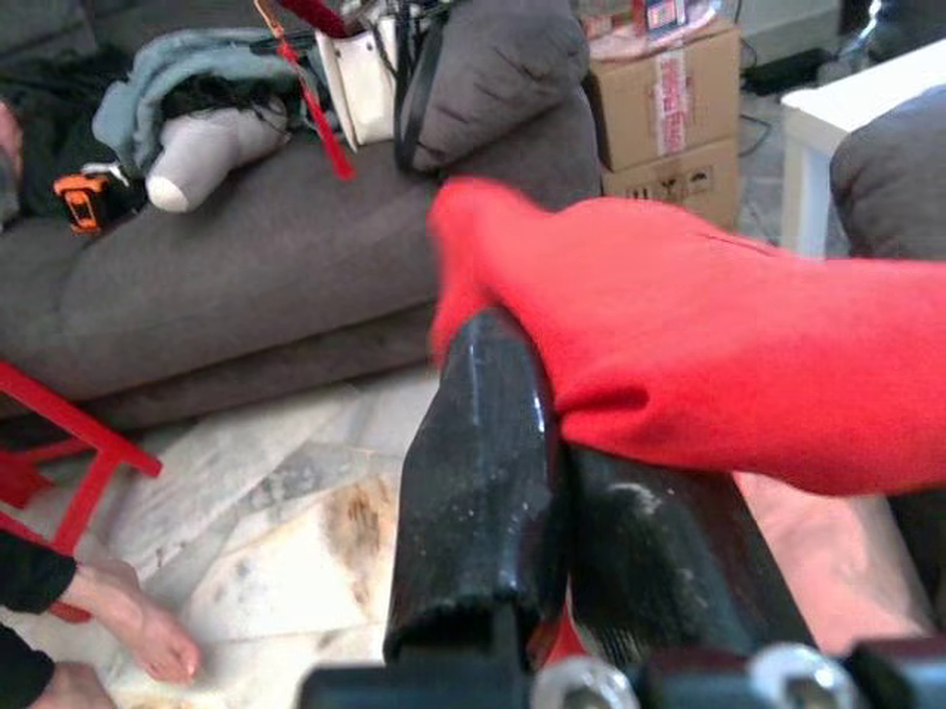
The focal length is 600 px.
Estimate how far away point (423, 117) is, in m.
0.789
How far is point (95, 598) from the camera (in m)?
0.809
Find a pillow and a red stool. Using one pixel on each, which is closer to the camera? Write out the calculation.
Pillow: at (513, 58), depth ≈ 74.2 cm
Red stool: at (53, 412), depth ≈ 103.6 cm
Comparison: 74.2 < 103.6
Closer: pillow
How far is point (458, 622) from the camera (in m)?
0.062
